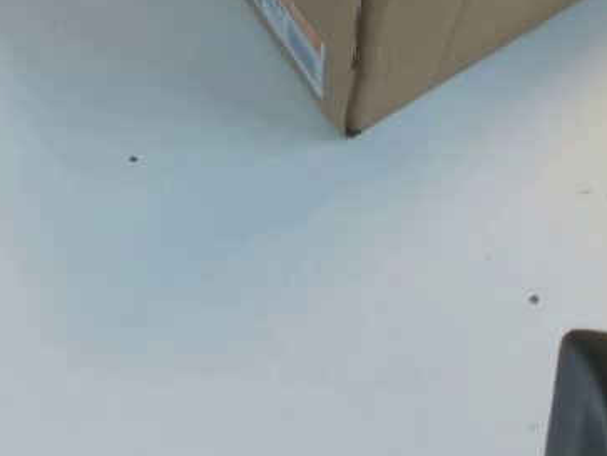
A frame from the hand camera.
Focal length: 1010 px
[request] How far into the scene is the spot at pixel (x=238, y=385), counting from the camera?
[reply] 14.8 in
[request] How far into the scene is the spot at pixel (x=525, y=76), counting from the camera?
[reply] 15.9 in
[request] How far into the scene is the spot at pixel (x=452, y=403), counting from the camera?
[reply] 14.7 in
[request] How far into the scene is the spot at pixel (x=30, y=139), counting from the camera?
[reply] 15.7 in
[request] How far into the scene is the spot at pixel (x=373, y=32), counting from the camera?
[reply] 11.9 in
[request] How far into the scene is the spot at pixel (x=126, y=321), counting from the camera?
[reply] 15.0 in
